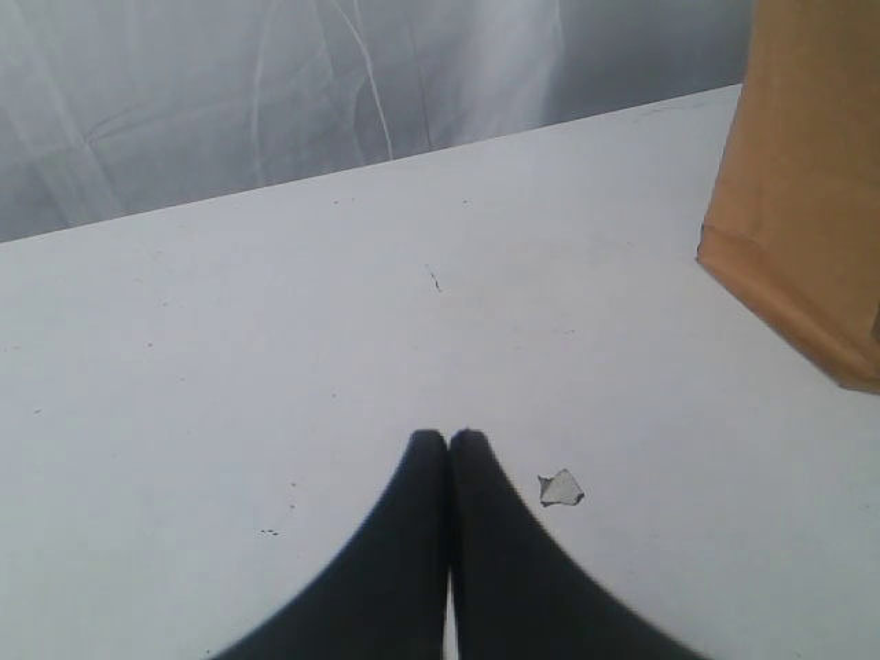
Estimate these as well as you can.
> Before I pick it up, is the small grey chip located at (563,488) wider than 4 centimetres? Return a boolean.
false
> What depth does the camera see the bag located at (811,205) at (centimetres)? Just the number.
34
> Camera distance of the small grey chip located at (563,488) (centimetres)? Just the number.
33
